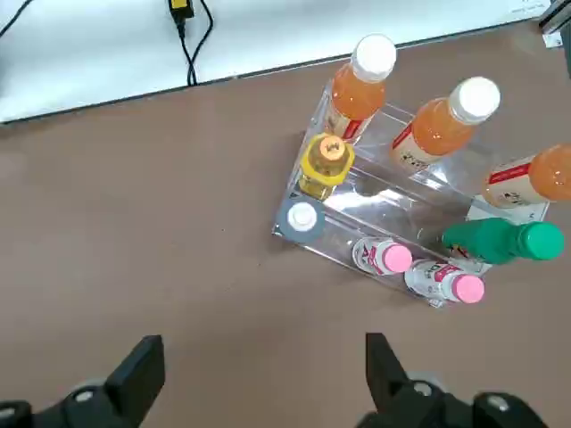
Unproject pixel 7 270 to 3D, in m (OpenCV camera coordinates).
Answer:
(-0.561, 0.111, 0.689)

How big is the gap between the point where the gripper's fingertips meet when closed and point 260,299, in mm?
536

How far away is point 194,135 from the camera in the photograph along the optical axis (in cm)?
70.7

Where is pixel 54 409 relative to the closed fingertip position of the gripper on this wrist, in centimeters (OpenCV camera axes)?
(-5.4, -0.2, -6.3)

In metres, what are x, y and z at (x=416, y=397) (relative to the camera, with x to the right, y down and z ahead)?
(0.035, 0.049, 0.092)

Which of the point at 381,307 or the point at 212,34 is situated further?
the point at 212,34

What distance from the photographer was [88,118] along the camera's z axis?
0.71 metres

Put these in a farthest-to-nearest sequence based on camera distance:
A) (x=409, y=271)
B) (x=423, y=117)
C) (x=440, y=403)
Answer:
(x=409, y=271), (x=423, y=117), (x=440, y=403)

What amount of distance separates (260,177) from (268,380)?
0.40 m

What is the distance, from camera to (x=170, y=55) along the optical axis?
0.72 m

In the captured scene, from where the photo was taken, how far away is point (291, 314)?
67.5 centimetres

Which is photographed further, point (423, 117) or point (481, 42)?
point (481, 42)

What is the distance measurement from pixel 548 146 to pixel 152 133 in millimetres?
805

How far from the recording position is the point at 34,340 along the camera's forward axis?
2.225 ft

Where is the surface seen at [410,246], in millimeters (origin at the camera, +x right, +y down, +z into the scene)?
(230, 58, 639)

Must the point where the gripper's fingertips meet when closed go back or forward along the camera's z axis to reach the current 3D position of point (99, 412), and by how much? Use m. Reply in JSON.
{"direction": "back", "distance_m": 0.067}

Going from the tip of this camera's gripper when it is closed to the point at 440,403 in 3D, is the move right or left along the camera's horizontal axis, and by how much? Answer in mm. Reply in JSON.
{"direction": "right", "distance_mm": 49}

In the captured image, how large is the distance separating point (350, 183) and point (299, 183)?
13.8 centimetres

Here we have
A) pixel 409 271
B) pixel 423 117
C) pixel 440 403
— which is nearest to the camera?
pixel 440 403

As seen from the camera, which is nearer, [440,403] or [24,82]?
[440,403]

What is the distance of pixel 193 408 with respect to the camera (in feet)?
2.18

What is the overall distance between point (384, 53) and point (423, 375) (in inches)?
23.64

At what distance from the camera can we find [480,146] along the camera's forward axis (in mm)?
493

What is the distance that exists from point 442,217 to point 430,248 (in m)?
0.07

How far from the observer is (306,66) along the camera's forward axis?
0.71 m

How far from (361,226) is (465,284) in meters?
0.22

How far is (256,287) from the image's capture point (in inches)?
26.78
